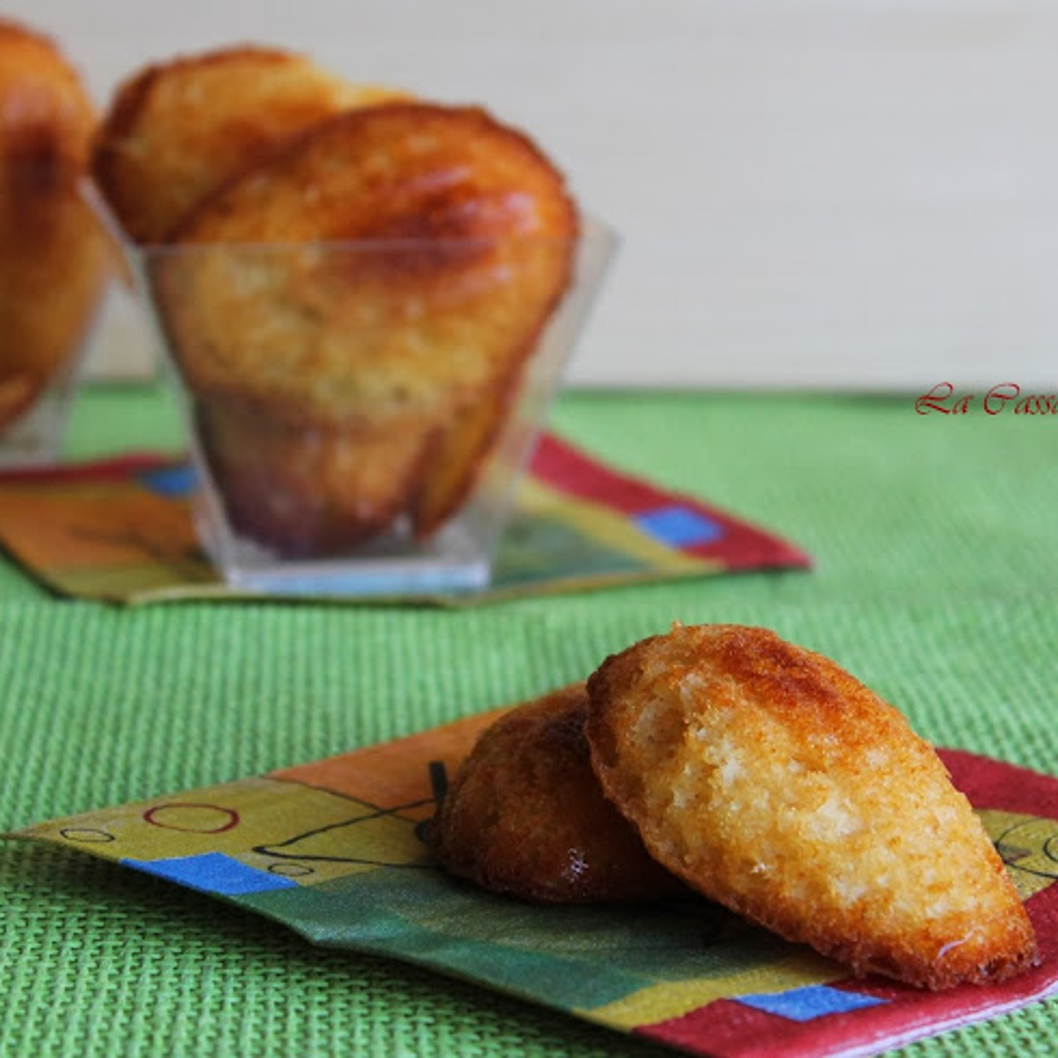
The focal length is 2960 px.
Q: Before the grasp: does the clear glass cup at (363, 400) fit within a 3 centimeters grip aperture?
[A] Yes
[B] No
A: B
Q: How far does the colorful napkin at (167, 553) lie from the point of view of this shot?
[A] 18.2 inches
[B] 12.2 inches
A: A
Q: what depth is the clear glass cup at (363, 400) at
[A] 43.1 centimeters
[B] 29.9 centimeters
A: A
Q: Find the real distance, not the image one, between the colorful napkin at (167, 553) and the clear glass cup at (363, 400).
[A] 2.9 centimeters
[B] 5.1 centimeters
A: B
